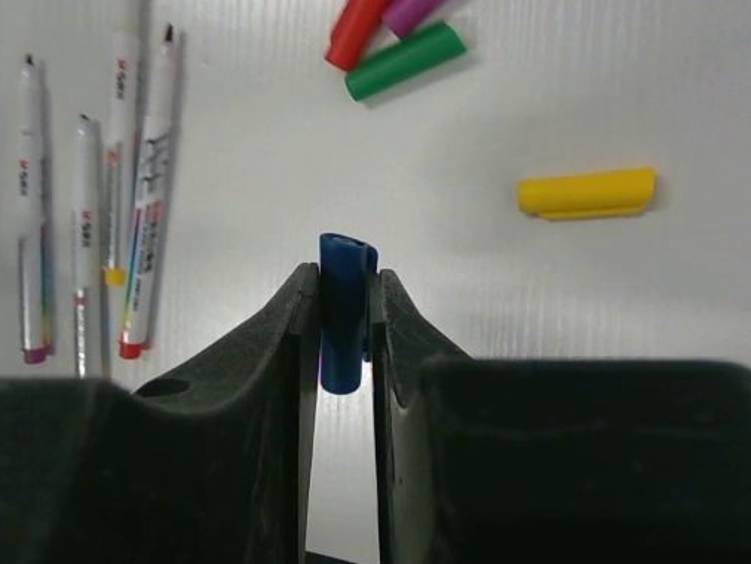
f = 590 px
Width of the yellow cap at (x=622, y=192) greater than 30 millimetres? Answer: no
Between the yellow cap at (x=622, y=192) and the dark blue cap at (x=349, y=258), what's closest to the camera? Answer in a sentence. Answer: The dark blue cap is closest.
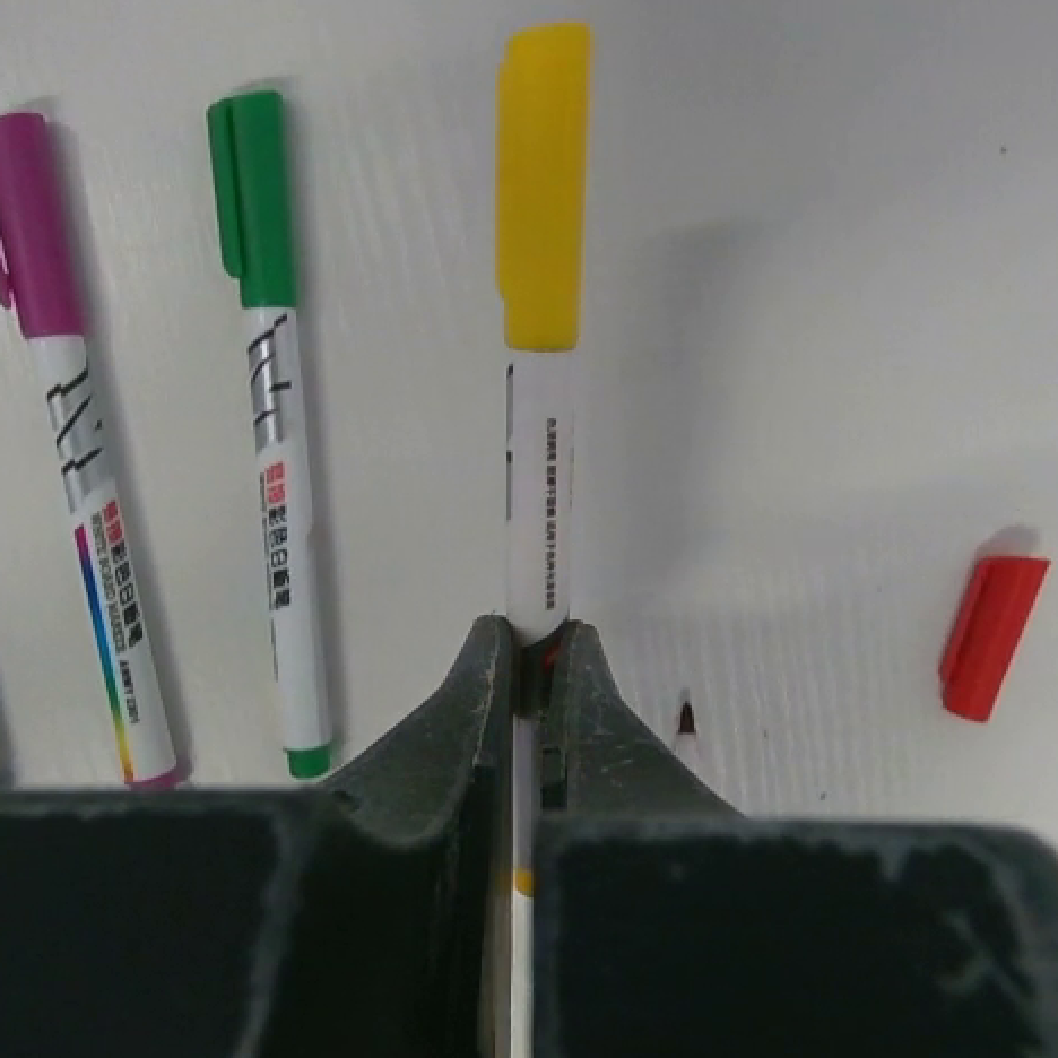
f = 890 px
Width of the red cap at (x=1004, y=584) greater than 30 millimetres? Answer: no
Between the red cap at (x=1004, y=584) and the yellow cap at (x=548, y=59), what's closest to the camera? Answer in a sentence. Answer: The yellow cap is closest.
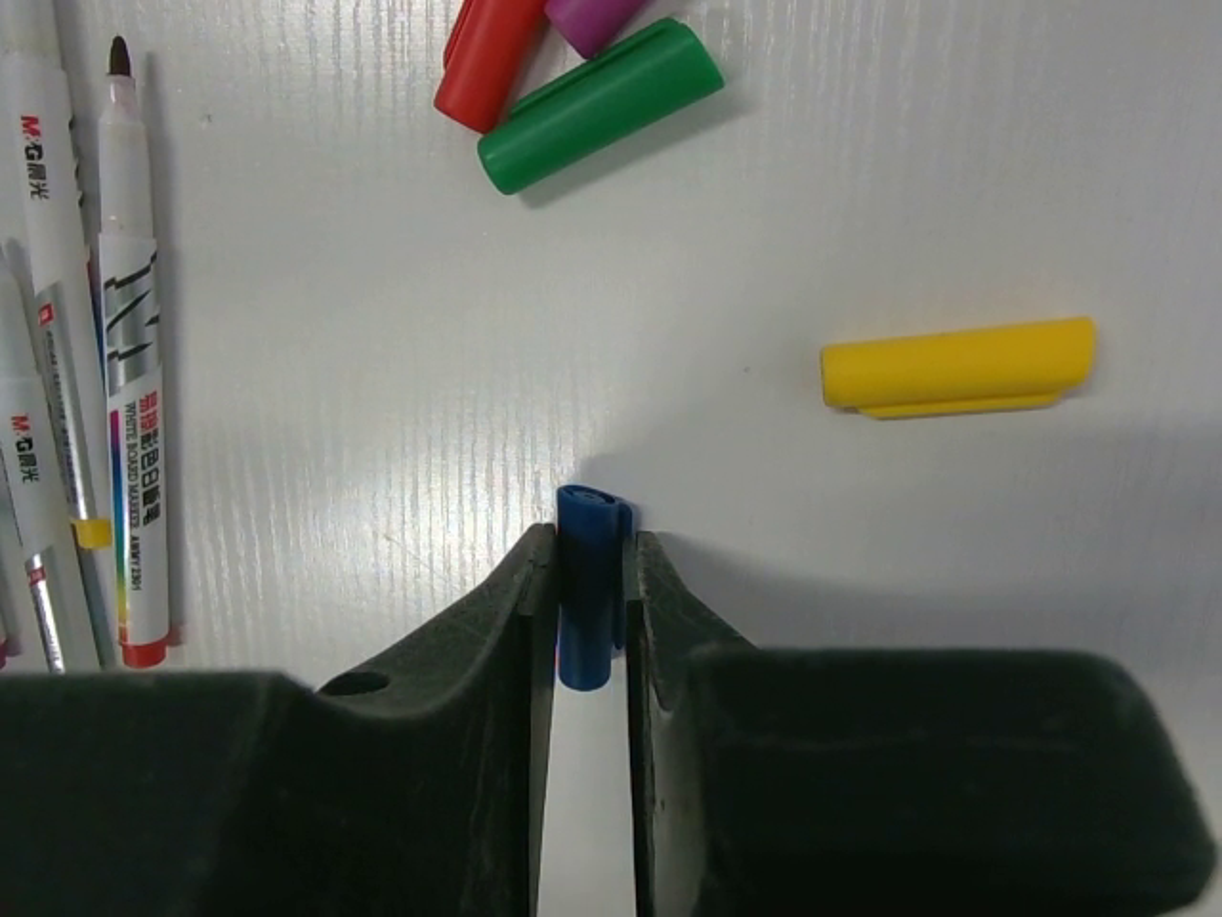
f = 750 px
Between the yellow cap at (x=1012, y=367) and the dark blue cap at (x=592, y=516), what's closest to the camera? Answer in a sentence. Answer: The yellow cap is closest.
